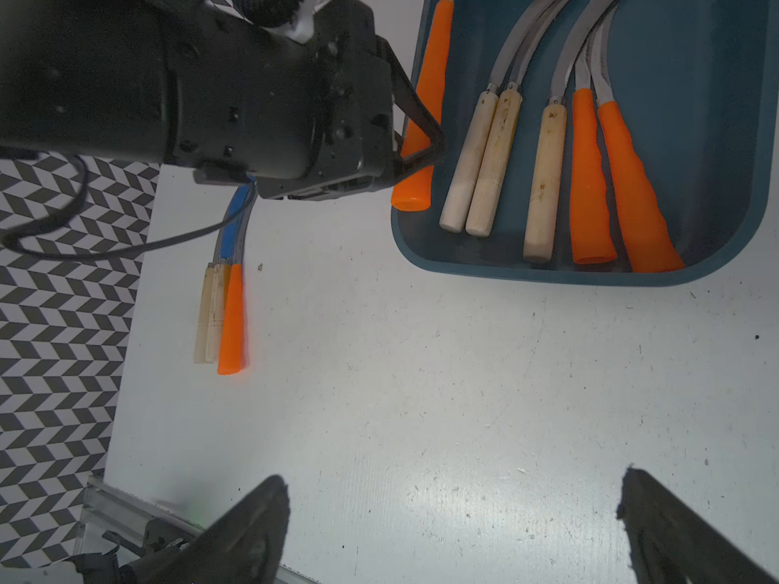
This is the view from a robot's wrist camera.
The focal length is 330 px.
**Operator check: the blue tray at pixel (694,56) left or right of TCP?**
right

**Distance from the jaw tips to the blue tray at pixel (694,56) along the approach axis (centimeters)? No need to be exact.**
25 centimetres

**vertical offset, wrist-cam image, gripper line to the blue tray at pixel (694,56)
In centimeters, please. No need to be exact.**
13 centimetres up

